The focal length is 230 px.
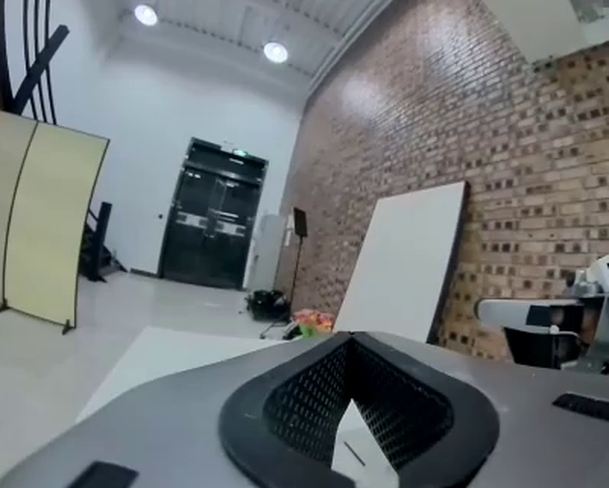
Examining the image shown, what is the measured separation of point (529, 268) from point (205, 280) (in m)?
5.669

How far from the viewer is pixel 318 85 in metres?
5.091

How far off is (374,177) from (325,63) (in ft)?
14.001

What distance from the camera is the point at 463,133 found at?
1.232 m

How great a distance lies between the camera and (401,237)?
1528 millimetres

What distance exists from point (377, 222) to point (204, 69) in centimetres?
605.9

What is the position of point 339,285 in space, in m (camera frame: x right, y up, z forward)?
(0.374, -0.453, 2.477)

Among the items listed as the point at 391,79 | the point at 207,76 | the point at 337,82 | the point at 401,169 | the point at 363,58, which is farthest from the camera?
the point at 207,76

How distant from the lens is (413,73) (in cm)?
178.4

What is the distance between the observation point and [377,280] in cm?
159.8

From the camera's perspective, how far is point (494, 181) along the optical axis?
1017 millimetres

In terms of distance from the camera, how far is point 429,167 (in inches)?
59.77

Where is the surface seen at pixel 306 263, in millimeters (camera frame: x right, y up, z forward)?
(20, -298, 3463)

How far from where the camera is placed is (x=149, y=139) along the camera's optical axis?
14.908 ft

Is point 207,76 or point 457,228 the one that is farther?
point 207,76

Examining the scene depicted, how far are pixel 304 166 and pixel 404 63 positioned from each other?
286.0 centimetres

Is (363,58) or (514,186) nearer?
(514,186)

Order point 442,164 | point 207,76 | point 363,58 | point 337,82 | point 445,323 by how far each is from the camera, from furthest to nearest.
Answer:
point 207,76, point 337,82, point 363,58, point 442,164, point 445,323

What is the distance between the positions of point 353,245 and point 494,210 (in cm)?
147.5

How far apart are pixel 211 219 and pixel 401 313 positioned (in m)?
4.980

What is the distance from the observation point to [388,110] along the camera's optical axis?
2131 mm

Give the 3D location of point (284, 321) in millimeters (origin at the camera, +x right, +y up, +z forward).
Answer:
(-342, -1281, 3774)

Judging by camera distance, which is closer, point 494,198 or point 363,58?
point 494,198
